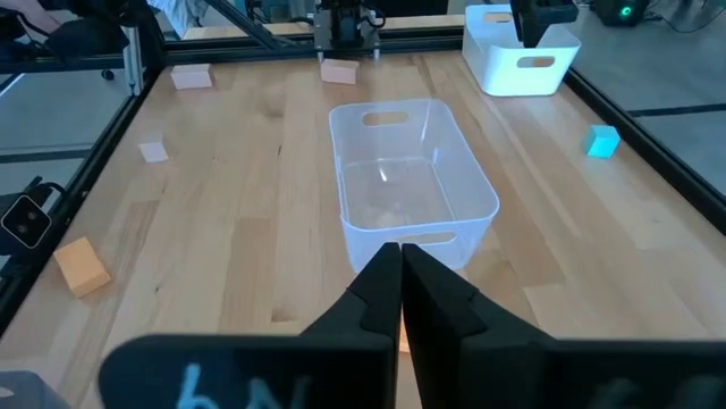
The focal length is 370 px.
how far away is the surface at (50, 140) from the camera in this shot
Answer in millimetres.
1908
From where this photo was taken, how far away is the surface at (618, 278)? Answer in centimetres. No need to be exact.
36
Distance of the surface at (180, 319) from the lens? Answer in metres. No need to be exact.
0.33
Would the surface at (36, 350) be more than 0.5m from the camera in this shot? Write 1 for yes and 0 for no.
0
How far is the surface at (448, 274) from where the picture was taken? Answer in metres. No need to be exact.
0.08
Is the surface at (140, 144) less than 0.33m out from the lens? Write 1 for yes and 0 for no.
0
